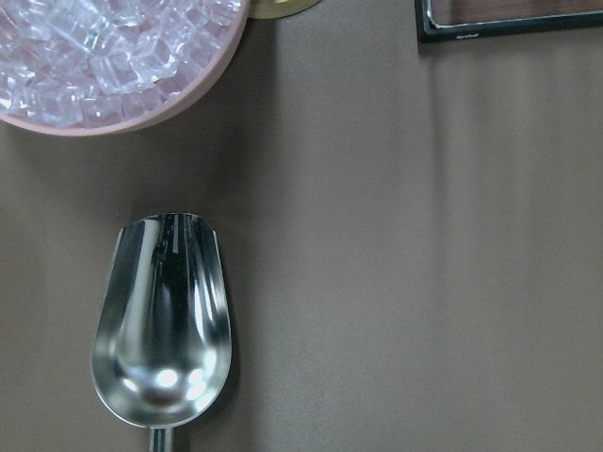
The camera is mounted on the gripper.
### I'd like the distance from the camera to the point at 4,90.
about 25.4 cm

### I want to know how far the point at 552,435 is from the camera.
about 33.6 cm

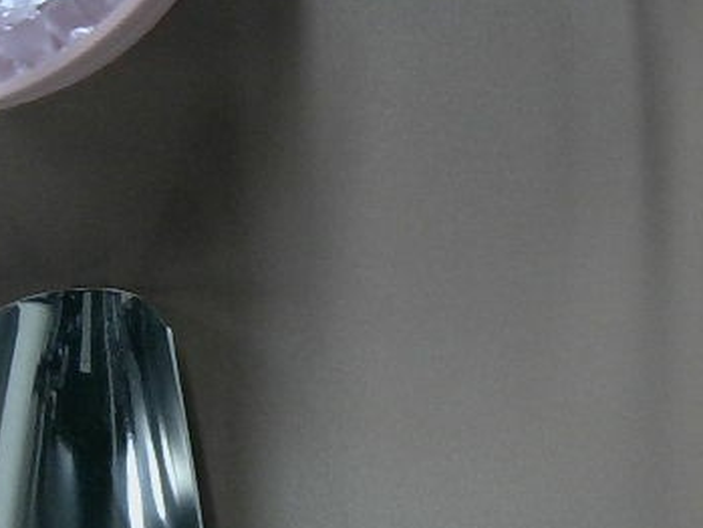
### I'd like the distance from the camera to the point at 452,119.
about 33.1 cm

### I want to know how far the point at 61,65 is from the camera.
about 24.2 cm

